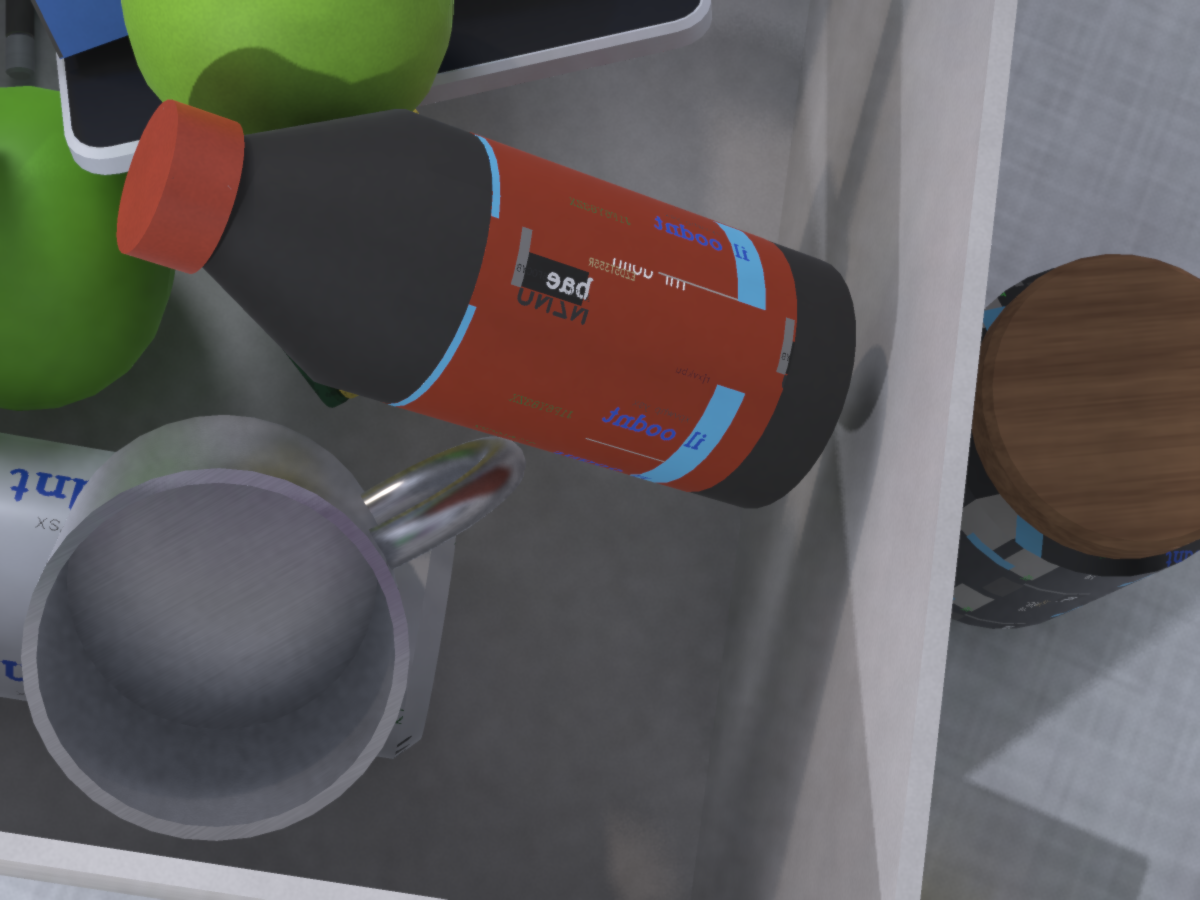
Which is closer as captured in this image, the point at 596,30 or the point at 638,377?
the point at 638,377

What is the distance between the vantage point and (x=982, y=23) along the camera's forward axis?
0.431 m

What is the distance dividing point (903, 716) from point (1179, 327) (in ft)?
0.562

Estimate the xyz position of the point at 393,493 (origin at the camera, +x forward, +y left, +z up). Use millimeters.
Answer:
(506, 47, -10)

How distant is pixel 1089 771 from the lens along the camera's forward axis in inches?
24.40

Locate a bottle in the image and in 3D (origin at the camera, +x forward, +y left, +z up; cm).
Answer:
(506,293), at (41.3, 1.8, 2.9)

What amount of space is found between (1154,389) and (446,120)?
22.3 centimetres

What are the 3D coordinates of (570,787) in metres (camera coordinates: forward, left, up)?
(0.597, 0.008, -0.091)

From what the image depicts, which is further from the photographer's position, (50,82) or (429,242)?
(50,82)

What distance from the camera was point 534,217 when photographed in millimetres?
418

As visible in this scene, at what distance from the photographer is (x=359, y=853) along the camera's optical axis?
1.923 feet

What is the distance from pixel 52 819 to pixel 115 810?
13.3cm

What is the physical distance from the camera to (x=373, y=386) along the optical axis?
16.60 inches

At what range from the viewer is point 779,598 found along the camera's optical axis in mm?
541

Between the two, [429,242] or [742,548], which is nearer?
[429,242]

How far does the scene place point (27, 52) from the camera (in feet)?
2.021

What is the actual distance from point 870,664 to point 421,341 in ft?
0.356

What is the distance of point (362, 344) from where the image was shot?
1.347 feet
